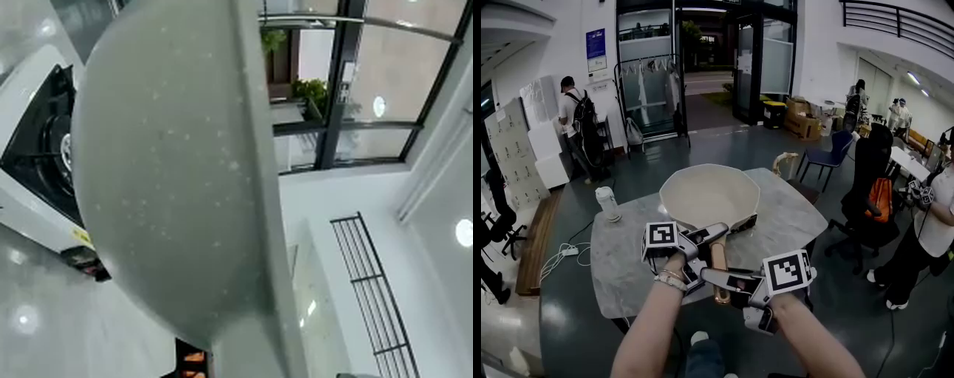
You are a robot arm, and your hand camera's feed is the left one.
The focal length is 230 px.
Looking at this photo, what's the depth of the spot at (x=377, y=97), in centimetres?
304.4 centimetres
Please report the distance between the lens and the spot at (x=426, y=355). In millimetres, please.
2400 millimetres
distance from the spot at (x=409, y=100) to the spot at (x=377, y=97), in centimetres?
58.2 centimetres
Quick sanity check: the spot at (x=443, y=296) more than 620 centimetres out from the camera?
No
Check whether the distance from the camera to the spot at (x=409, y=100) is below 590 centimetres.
Yes
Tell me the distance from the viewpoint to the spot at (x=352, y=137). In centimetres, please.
361.0 centimetres
